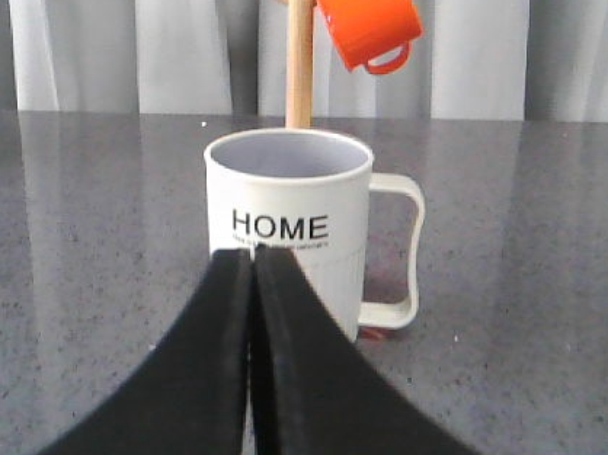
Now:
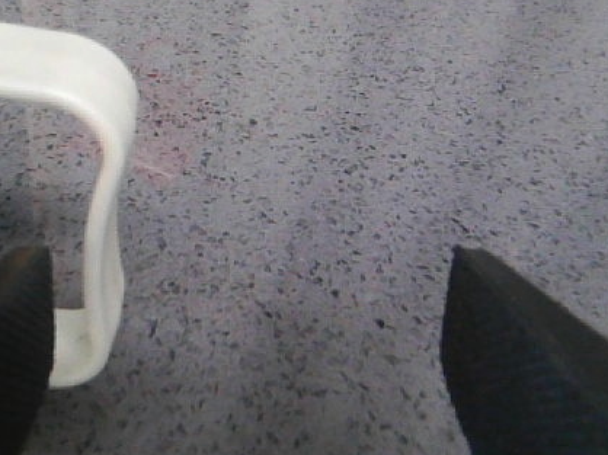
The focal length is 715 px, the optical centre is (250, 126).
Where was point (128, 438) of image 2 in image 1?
[424, 356]
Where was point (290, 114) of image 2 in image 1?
[470, 247]
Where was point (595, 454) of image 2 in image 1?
on the gripper
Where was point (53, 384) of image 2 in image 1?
on the gripper
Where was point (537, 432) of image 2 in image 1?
on the gripper
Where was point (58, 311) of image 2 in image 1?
on the gripper
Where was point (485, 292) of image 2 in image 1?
on the gripper
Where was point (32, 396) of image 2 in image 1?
on the gripper
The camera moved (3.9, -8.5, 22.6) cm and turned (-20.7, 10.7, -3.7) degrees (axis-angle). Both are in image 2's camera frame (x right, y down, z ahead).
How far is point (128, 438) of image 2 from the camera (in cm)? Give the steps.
In image 1: (424, 356)
Lens distortion: small
Corrected for the turn = (424, 356) rotated by (20.7, -10.7, 3.7) degrees = (275, 93)
Disparity in y = 93 − 438 = -345 px
Pixels from centre = 93 − 126 = -33 px
Depth = (focal length × move down − pixels from centre × move ahead) ÷ disparity = (715 × (-8.5) − (-33) × 22.6) ÷ (-345) = (-6077.5 − (-745.8)) ÷ (-345) = -5331.7 ÷ (-345) = 15.5 cm
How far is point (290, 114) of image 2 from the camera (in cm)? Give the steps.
In image 1: (470, 247)
Lens distortion: small
Corrected for the turn = (470, 247) rotated by (20.7, -10.7, 3.7) degrees = (330, -5)
Disparity in y = -5 − 114 = -119 px
Pixels from centre = -5 − 126 = -131 px
Depth = (focal length × move down − pixels from centre × move ahead) ÷ disparity = (715 × (-8.5) − (-131) × 22.6) ÷ (-119) = (-6077.5 − (-2960.6)) ÷ (-119) = -3116.9 ÷ (-119) = 26.2 cm
